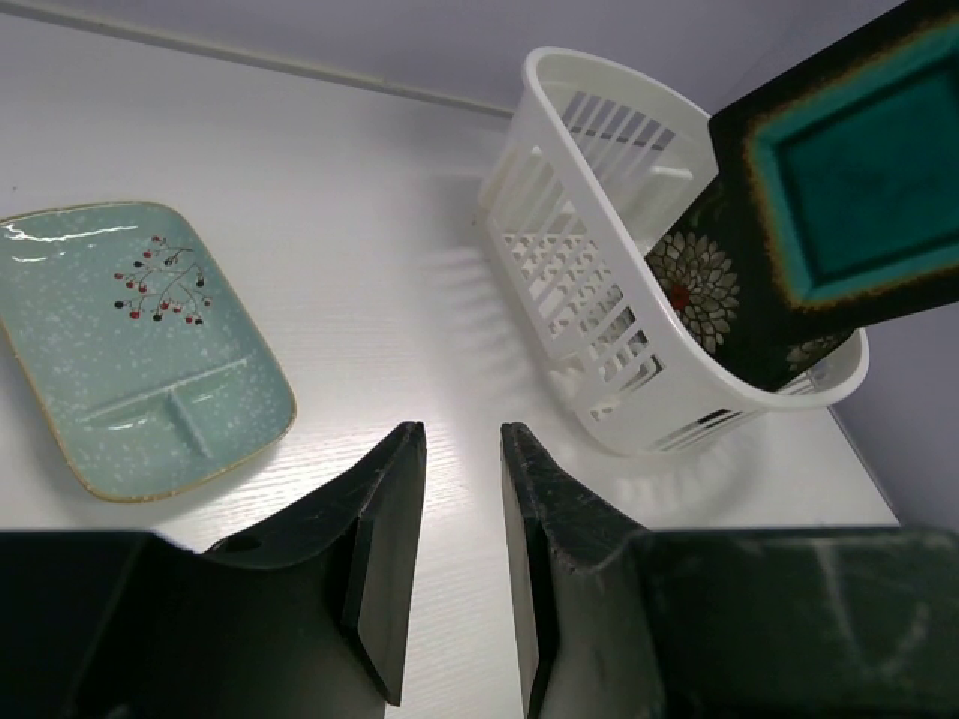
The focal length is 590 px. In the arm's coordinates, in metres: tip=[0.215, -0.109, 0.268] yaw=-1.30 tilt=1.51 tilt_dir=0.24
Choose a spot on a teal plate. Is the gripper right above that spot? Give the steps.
Teal plate: pixel (161, 388)
Spot straight below the gripper: (277, 625)
Gap right in the picture ≈ -0.098 m
Gap up in the picture ≈ 0.127 m
Picture right, in the arm's axes = (cos(yaw), sin(yaw)) = (cos(-1.30), sin(-1.30)) = (0.267, -0.964)
Picture up, in the arm's axes = (-sin(yaw), cos(yaw)) = (0.964, 0.267)
Move = gap right × picture right + gap up × picture up = -0.098 × (0.267, -0.964) + 0.127 × (0.964, 0.267) = (0.096, 0.128) m
New position = tip + move = (0.215, -0.109) + (0.096, 0.128) = (0.311, 0.019) m
Length of the move = √(0.096² + 0.128²) = 0.160 m
Lined up (within 0.02 m)? 0.160 ≥ 0.02, so no
